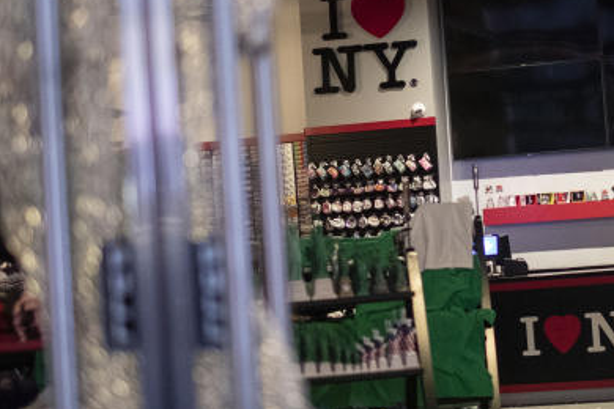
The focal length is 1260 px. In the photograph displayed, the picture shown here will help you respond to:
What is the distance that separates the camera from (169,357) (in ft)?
6.69

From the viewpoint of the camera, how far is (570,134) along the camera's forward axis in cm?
1021

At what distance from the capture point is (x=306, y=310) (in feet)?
17.4

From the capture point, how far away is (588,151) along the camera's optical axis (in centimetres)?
1039

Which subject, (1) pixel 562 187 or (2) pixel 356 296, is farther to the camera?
(1) pixel 562 187

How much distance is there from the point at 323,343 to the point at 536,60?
5743mm

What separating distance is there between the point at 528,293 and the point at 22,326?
5405 millimetres

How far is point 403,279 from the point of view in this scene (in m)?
5.17

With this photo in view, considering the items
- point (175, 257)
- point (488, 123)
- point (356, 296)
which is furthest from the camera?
point (488, 123)

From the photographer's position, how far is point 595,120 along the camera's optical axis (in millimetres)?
10145

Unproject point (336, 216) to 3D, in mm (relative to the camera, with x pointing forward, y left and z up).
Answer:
(10717, -251, -99)

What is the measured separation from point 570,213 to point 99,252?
8504 mm

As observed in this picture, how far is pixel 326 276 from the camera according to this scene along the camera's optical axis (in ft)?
17.5

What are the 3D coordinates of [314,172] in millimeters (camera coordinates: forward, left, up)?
(10781, -64, 277)

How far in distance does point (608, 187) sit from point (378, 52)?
2245 mm

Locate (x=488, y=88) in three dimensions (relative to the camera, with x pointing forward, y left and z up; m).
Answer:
(10.42, -1.52, 0.97)

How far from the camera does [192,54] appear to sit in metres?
2.05

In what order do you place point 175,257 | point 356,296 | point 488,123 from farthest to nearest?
point 488,123, point 356,296, point 175,257

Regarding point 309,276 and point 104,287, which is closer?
point 104,287

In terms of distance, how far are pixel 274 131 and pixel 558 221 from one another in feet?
27.5

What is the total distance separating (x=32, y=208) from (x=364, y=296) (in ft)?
9.96

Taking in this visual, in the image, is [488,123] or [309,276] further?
[488,123]

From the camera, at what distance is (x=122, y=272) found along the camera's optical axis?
204cm
